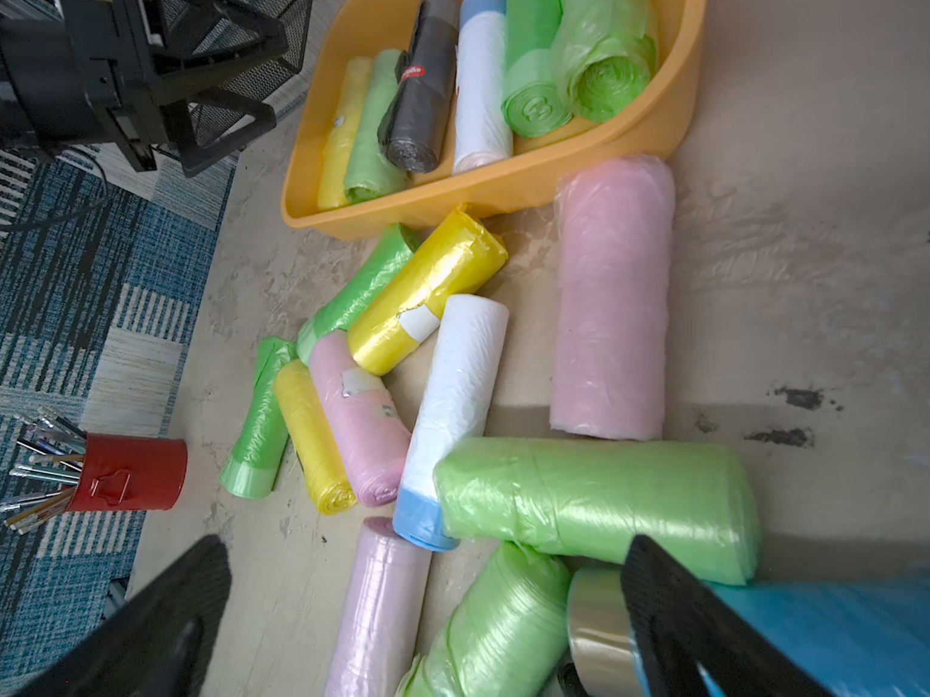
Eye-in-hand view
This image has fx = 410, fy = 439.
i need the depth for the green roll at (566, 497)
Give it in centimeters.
The green roll at (566, 497) sits about 18.5 centimeters away.

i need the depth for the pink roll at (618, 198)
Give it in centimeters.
The pink roll at (618, 198) sits about 20.5 centimeters away.

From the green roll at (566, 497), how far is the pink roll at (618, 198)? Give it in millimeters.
It's about 139 millimeters.

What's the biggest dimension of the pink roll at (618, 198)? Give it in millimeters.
That's around 130 millimeters.

